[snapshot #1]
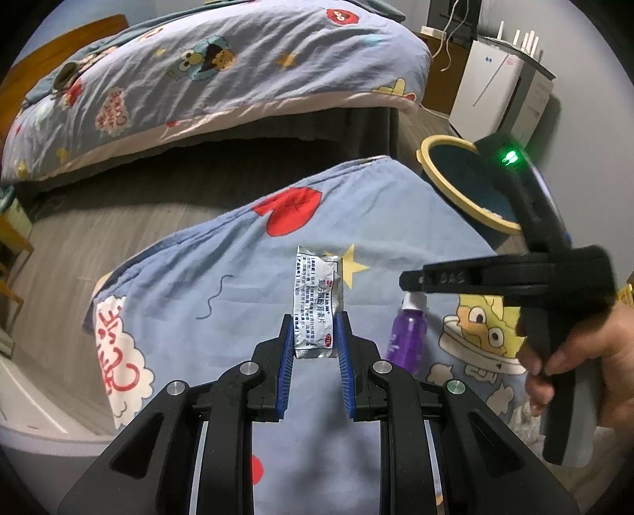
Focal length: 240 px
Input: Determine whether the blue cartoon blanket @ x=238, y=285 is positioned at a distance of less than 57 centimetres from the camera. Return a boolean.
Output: True
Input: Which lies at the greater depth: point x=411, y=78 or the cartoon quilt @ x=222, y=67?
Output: cartoon quilt @ x=222, y=67
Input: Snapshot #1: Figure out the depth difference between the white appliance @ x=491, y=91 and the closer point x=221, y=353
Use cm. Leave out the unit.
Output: 40
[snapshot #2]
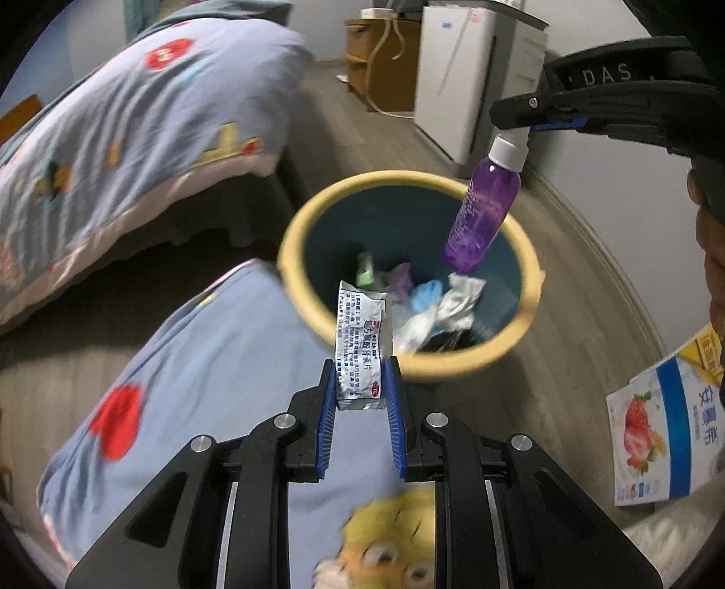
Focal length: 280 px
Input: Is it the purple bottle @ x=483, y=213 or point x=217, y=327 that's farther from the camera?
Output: point x=217, y=327
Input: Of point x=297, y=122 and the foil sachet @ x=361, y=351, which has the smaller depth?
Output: foil sachet @ x=361, y=351
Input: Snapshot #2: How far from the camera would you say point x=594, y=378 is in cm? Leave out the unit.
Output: 44
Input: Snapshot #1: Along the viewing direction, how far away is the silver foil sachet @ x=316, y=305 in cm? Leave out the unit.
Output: 12
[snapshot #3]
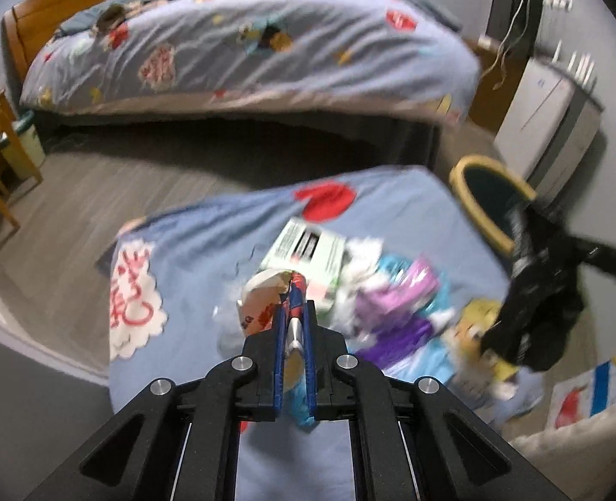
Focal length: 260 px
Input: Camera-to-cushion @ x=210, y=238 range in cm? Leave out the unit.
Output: 30
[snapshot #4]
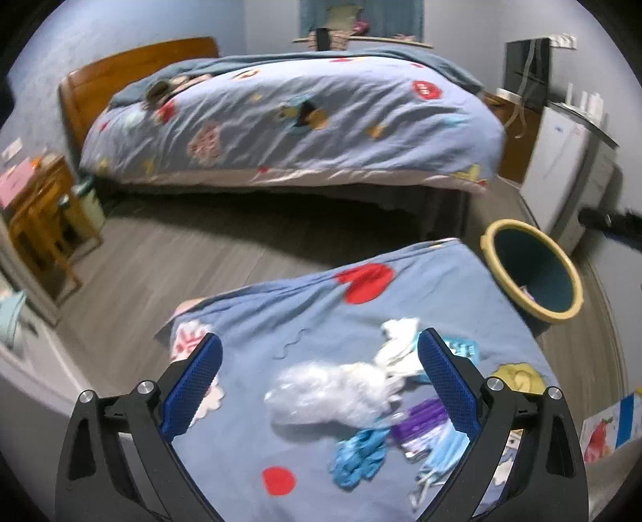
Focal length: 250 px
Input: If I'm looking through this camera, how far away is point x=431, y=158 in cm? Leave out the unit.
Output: 43
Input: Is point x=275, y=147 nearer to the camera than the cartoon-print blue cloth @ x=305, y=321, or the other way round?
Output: cartoon-print blue cloth @ x=305, y=321
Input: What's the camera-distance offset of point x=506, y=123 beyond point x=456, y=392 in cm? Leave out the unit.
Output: 87
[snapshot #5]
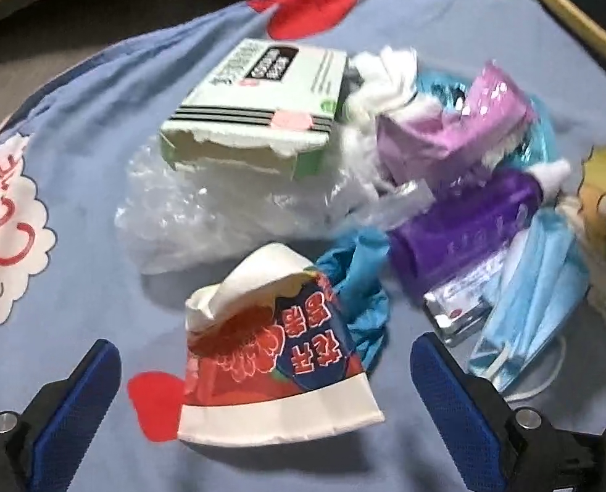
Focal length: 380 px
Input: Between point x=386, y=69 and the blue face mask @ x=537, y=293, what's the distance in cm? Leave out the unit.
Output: 16
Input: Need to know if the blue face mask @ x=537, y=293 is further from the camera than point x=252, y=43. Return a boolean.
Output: False
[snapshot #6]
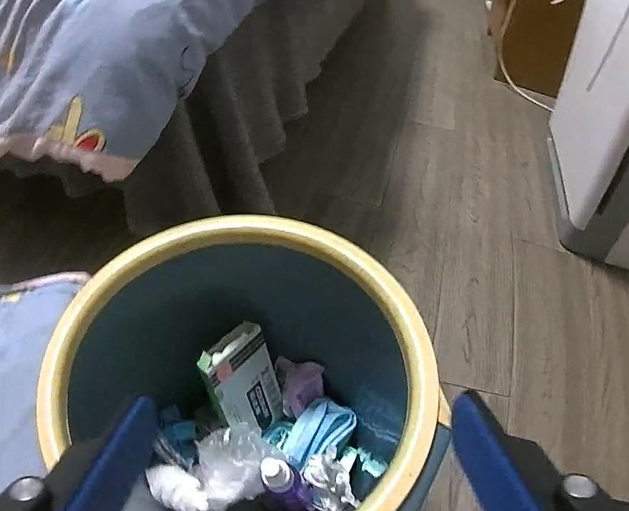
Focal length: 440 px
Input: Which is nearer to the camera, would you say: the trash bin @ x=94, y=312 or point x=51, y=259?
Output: trash bin @ x=94, y=312
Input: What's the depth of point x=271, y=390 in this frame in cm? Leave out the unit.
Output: 43
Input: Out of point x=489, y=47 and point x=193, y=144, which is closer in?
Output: point x=193, y=144
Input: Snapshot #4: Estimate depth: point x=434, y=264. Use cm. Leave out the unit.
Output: 38
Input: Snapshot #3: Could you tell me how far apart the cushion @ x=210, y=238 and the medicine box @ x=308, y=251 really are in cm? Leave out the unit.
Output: 12
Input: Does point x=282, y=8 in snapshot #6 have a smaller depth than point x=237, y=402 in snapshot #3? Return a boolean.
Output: False
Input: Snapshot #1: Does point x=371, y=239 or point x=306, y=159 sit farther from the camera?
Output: point x=306, y=159
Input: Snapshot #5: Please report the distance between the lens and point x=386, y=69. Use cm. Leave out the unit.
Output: 22
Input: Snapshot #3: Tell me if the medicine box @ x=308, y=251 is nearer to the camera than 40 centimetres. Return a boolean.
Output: True
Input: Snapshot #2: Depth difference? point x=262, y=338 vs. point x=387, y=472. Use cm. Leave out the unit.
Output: 6
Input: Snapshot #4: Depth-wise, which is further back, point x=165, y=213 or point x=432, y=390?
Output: point x=165, y=213
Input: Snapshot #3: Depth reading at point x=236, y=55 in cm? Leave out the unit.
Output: 50
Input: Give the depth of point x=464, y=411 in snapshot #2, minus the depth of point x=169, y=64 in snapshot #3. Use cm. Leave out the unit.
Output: -11
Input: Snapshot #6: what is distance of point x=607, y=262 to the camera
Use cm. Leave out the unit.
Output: 68
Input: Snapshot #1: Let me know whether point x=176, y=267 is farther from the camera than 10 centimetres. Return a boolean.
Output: True
